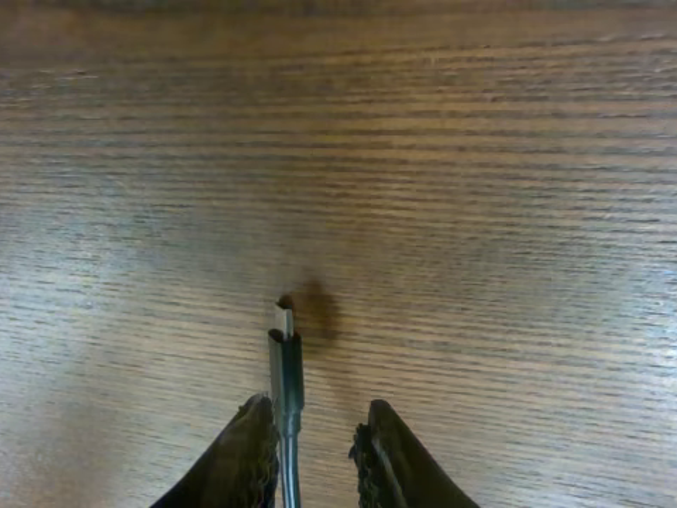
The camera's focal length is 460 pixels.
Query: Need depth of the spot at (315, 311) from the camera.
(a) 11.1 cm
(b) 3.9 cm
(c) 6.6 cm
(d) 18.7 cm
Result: a
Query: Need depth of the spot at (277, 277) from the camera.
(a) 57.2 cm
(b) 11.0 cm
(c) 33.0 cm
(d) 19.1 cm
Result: b
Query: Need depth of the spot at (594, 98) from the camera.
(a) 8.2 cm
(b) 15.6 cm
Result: a
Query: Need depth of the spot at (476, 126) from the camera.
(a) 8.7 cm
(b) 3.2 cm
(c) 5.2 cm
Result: a
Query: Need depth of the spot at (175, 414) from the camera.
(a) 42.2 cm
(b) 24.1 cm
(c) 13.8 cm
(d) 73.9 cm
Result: c
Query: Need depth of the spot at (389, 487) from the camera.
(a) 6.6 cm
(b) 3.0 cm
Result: a
